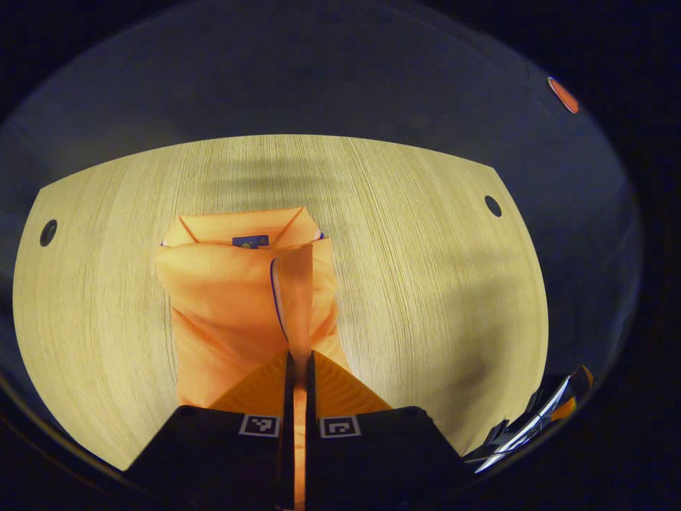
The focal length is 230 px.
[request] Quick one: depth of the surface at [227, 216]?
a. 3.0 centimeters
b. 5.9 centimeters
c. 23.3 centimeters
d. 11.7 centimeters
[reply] c
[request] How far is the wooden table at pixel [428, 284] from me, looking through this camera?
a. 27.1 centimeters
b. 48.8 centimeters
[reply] a
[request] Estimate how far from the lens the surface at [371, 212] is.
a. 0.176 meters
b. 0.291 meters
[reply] b
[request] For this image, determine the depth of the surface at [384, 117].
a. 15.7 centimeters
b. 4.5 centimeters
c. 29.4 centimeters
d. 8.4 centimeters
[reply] c
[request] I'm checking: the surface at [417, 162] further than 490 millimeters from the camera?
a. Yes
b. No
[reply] b
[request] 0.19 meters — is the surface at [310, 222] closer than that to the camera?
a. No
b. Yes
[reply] a
